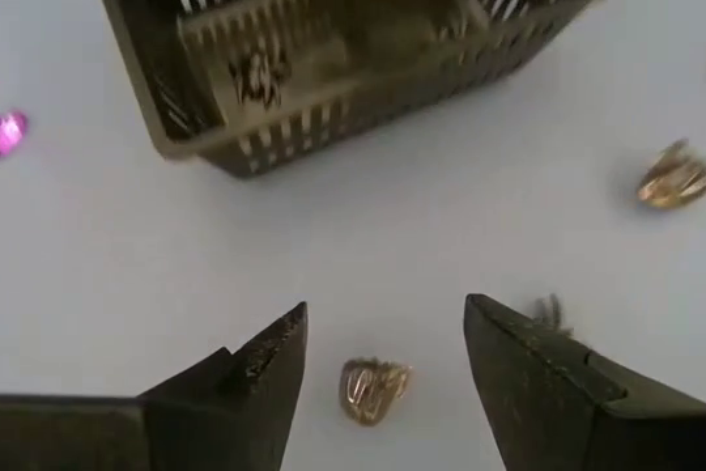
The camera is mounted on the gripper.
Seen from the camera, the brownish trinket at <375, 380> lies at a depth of 13.6 centimeters.
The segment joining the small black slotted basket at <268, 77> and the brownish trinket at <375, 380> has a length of 12.9 centimeters.
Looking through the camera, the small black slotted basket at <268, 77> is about 18.0 centimeters away.
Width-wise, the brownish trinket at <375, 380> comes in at 1.9 centimeters.
